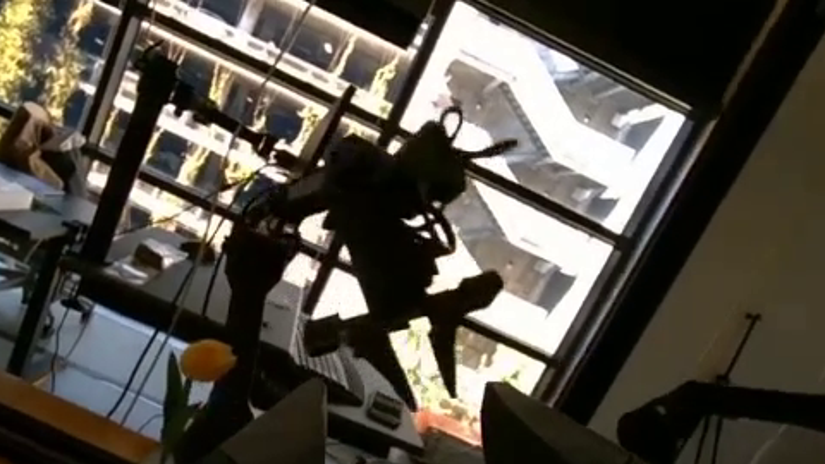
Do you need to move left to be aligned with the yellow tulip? Yes
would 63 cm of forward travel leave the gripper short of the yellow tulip No
